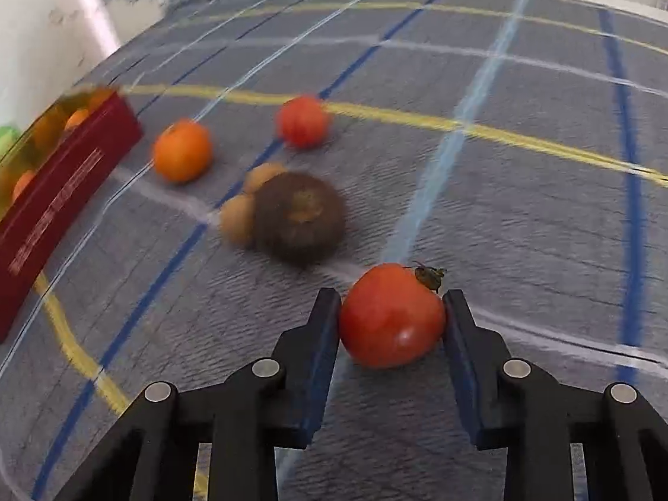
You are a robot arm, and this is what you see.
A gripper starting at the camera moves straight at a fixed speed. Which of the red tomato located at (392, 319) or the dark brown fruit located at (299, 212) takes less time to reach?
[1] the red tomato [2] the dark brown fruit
[1] the red tomato
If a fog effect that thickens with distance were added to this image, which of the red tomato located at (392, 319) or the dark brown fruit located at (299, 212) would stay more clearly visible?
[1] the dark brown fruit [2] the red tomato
[2] the red tomato
